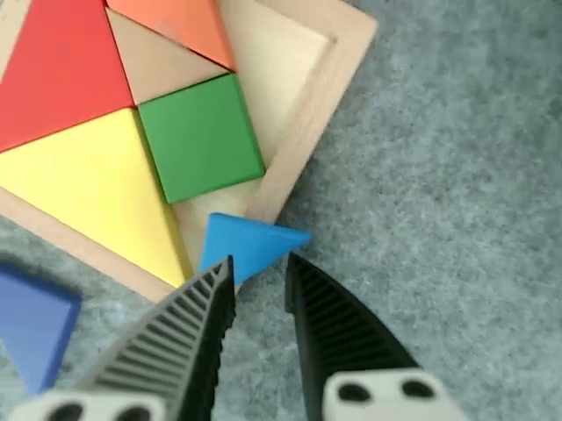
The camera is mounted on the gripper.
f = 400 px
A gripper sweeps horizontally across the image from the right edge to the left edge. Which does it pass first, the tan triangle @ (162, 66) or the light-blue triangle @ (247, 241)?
the light-blue triangle
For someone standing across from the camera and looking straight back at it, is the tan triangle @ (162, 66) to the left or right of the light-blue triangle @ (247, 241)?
right
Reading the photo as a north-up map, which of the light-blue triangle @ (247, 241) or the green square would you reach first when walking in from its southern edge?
the light-blue triangle
